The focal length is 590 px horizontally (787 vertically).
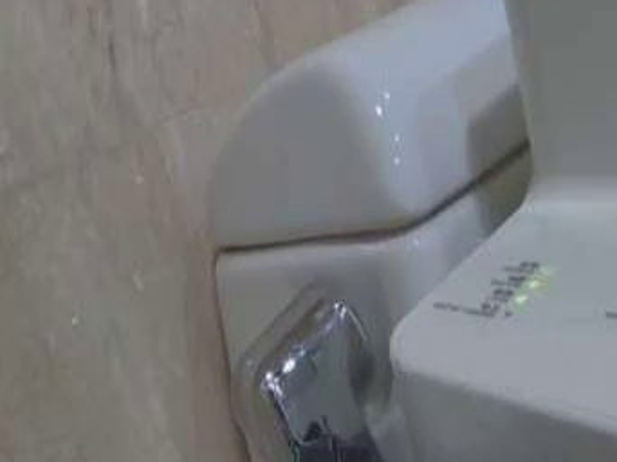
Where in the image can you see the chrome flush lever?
[309,374]

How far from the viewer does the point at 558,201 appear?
0.262 m

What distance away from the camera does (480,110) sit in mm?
331

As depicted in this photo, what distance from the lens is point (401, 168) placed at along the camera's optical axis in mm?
305

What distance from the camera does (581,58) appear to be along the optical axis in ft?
0.798

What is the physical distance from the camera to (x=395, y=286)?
1.007 feet

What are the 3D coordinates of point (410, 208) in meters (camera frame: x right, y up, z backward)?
(0.052, 0.008, -0.302)

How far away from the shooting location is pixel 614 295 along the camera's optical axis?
191 millimetres

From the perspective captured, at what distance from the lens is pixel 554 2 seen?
9.66 inches

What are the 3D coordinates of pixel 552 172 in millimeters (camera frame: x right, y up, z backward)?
(109, 19, -263)

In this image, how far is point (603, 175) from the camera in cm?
24.7
